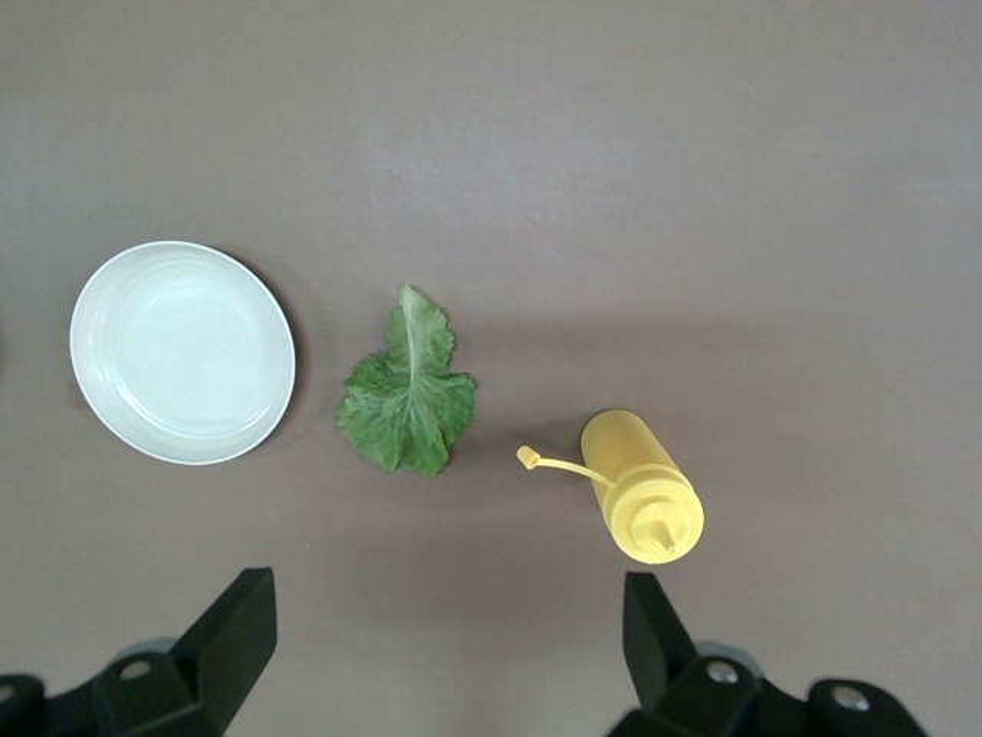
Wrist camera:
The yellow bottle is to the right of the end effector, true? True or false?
True
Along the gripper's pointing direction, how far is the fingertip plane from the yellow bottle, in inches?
8.3 inches
